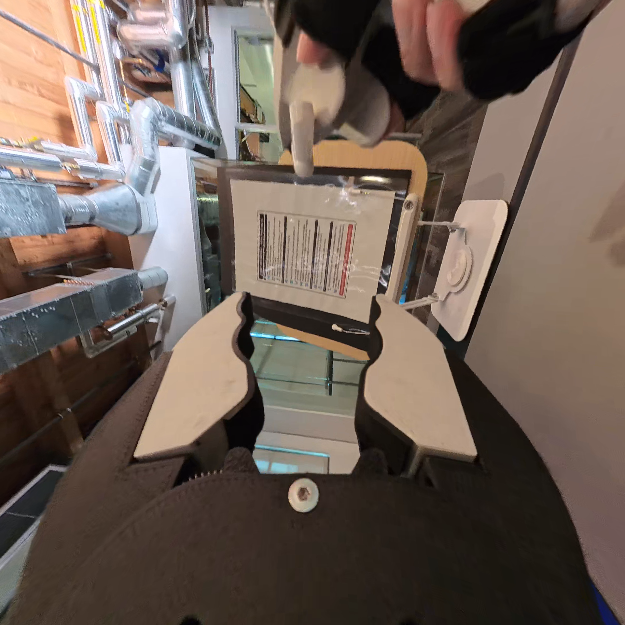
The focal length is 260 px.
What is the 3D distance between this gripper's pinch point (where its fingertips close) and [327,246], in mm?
310

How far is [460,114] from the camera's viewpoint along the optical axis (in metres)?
2.220

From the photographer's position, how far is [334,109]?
124 millimetres

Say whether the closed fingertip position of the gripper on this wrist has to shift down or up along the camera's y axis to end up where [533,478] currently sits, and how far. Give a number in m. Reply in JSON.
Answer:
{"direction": "down", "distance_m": 0.044}

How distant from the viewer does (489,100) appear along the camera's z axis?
10.0 centimetres

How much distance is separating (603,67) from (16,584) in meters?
3.066

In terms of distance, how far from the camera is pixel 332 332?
48.6 centimetres

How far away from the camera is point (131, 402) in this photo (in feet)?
0.232

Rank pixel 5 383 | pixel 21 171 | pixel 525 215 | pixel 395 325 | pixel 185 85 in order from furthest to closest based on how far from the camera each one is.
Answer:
pixel 185 85
pixel 5 383
pixel 21 171
pixel 525 215
pixel 395 325

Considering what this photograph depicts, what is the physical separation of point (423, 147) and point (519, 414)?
373.3 cm

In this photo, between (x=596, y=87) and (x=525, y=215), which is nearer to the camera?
(x=596, y=87)

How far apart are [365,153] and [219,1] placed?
462.4 cm

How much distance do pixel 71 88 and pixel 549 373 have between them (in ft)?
10.634

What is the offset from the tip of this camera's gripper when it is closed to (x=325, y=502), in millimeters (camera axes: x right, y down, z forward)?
(3, 44, -95)

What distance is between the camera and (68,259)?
2508 mm

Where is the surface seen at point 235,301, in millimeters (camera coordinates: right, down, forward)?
(-34, -5, 116)

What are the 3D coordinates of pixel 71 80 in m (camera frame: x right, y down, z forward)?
(-1.829, -1.760, 1.987)

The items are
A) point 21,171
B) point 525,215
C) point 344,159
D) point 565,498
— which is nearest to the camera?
point 565,498

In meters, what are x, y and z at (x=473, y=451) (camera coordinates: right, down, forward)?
(0.037, 0.032, 0.061)

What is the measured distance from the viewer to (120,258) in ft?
9.642

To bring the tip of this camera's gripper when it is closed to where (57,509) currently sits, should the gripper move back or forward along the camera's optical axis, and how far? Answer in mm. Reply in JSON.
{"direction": "back", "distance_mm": 94}

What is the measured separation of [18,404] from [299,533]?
3343mm

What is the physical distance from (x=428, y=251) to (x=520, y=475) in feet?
9.531

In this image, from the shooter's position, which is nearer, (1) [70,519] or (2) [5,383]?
(1) [70,519]

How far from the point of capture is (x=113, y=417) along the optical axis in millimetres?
67

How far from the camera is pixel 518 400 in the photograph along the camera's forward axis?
0.306 m
